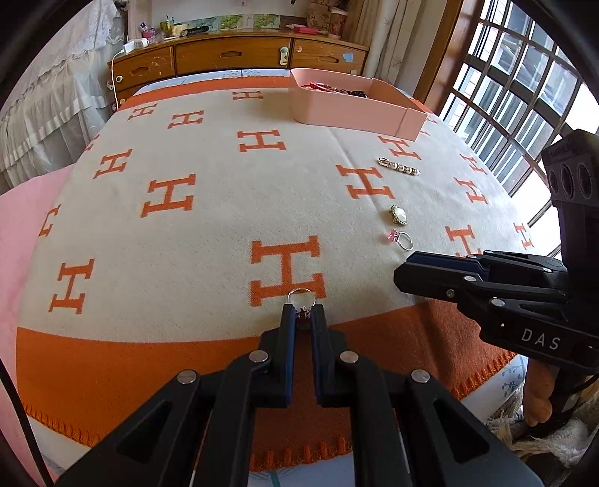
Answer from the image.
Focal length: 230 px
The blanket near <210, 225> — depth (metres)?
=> 0.154
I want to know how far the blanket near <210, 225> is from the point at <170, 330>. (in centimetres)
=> 7.7
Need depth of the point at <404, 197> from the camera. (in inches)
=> 7.8
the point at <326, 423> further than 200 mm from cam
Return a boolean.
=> False
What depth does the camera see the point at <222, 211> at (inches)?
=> 6.4
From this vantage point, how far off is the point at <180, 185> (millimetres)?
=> 171
